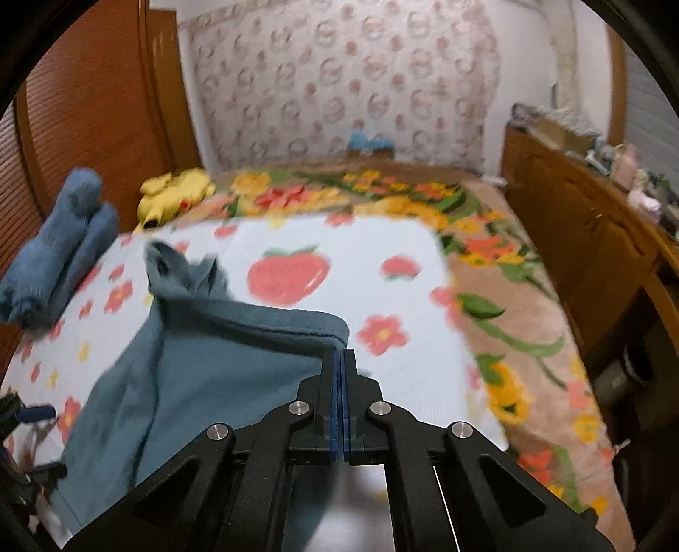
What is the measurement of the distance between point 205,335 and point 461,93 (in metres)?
1.974

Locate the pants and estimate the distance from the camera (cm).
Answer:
(238, 348), 16.7 cm

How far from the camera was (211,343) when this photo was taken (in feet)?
0.573

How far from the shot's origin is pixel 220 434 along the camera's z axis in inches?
2.48

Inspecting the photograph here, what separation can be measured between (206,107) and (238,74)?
38.8cm

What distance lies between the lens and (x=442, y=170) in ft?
3.783

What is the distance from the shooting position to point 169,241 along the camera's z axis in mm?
318

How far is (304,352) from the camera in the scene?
0.153 meters

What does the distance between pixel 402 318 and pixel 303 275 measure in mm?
99

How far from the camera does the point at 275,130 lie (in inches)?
66.26

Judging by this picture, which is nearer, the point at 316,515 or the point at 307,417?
the point at 307,417

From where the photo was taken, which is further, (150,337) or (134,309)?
(134,309)

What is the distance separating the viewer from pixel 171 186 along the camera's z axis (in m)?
0.897

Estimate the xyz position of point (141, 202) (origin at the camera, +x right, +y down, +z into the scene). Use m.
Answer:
(-0.785, -0.360, 0.820)

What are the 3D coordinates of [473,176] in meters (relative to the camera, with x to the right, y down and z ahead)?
(0.696, -0.585, 1.121)

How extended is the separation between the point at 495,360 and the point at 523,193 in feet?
4.780

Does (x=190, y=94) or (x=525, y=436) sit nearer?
(x=525, y=436)

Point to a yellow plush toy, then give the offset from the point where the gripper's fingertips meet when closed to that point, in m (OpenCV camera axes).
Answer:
(176, 193), offset (-0.649, -0.435, 0.760)

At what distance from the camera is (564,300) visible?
0.941m
